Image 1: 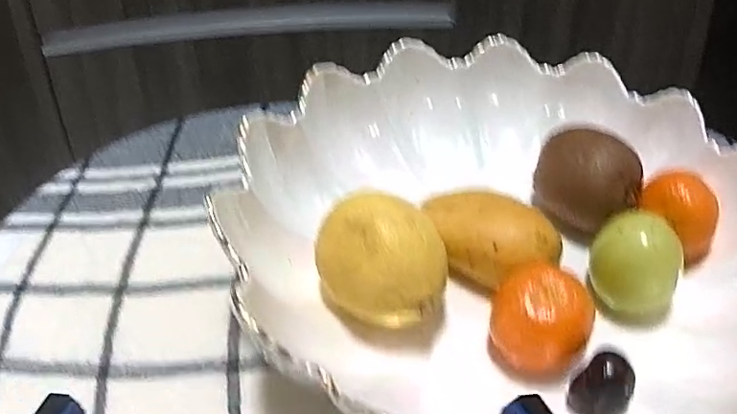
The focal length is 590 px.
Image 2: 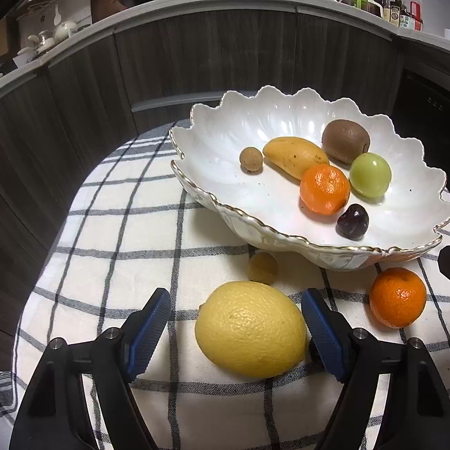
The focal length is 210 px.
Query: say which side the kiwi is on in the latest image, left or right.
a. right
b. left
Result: a
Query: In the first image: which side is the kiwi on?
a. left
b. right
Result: b
